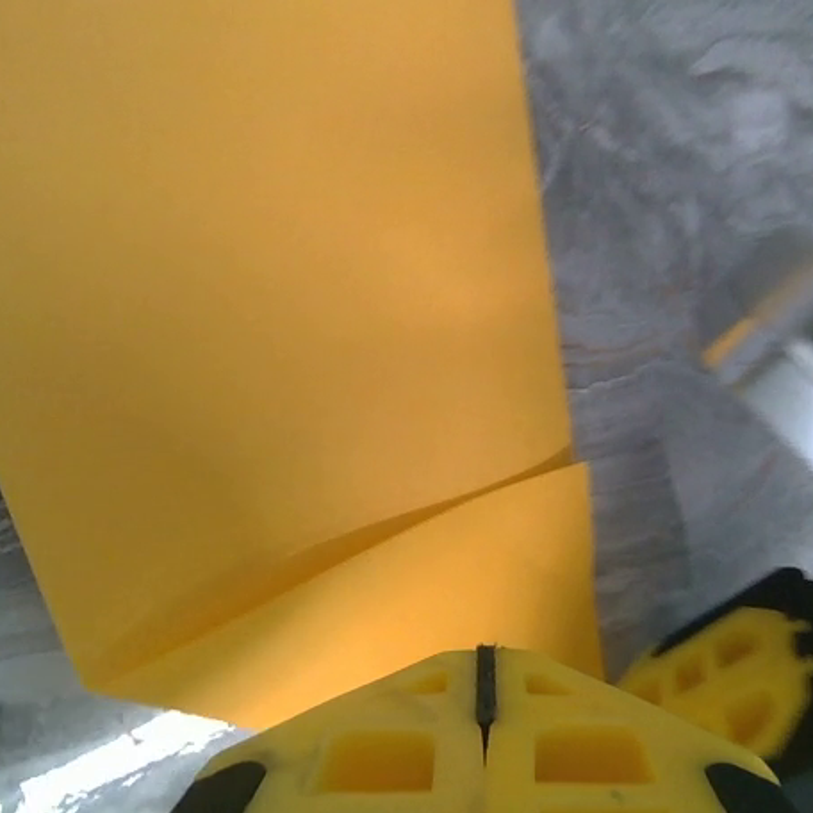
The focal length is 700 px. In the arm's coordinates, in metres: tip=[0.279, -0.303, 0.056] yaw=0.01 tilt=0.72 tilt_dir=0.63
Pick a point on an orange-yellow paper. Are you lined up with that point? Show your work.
Orange-yellow paper: at (225, 241)
Where the gripper would land if it went straight down: (363, 619)
Error right in the picture ≈ -0.022 m
Error up in the picture ≈ 0.063 m
Picture right, in the arm's axes = (cos(yaw), sin(yaw)) = (cos(0.01), sin(0.01)) = (1.000, 0.010)
Picture up, in the arm's axes = (-sin(yaw), cos(yaw)) = (-0.010, 1.000)
Move = error right × picture right + error up × picture up = -0.022 × (1.000, 0.010) + 0.063 × (-0.010, 1.000) = (-0.023, 0.063) m
New position = tip + move = (0.279, -0.303) + (-0.023, 0.063) = (0.256, -0.240) m
Length of the move = √((-0.023)² + 0.063²) = 0.067 m
Lined up (within 0.02 m)? 0.067 ≥ 0.02, so no
